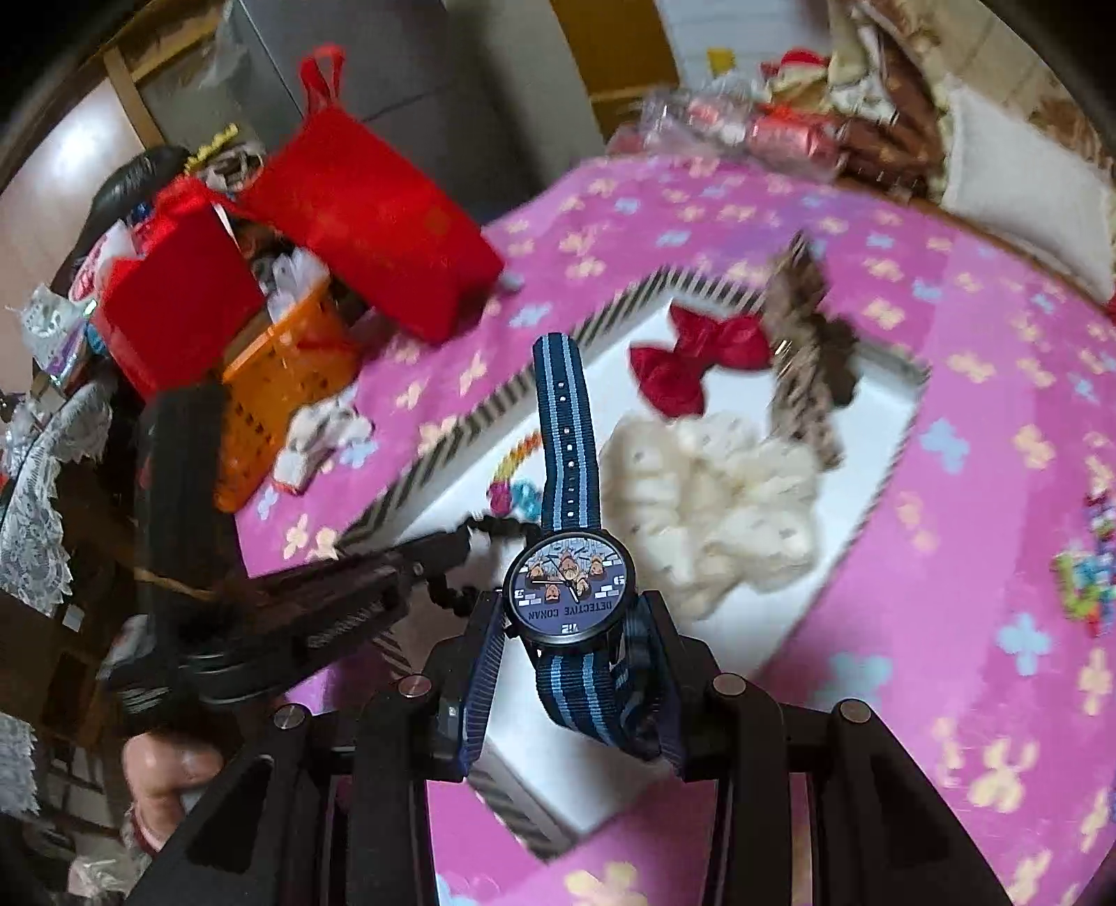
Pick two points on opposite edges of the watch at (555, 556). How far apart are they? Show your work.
True span ≈ 3.2 cm
Edge pixels: (511, 568), (617, 540)
Apparent span = sqrt((617 - 511)^2 + (568 - 540)^2) = 110 px
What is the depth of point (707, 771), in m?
0.06
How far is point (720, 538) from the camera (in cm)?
17.4
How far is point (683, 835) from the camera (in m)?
0.14
